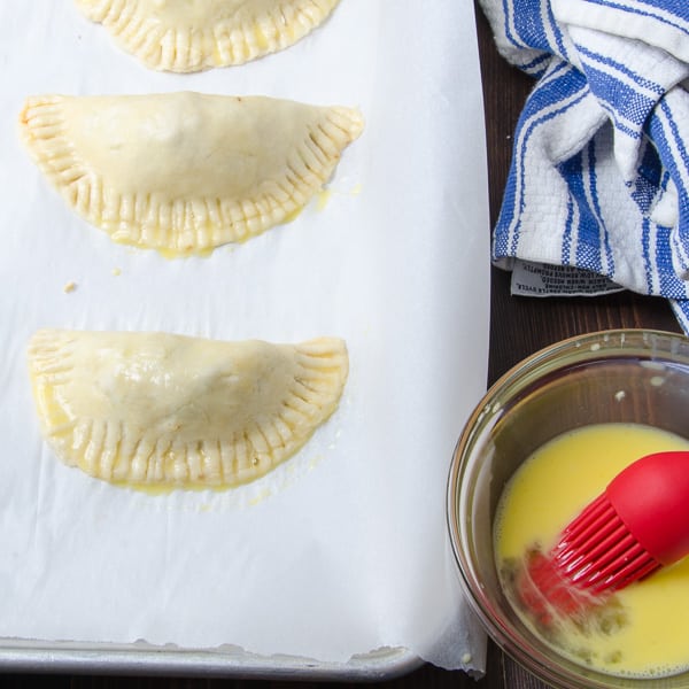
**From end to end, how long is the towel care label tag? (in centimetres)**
4.6

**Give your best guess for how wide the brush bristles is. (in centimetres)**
3.2

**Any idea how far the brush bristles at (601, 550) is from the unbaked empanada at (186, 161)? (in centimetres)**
24.2

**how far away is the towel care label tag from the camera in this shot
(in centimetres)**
62.1

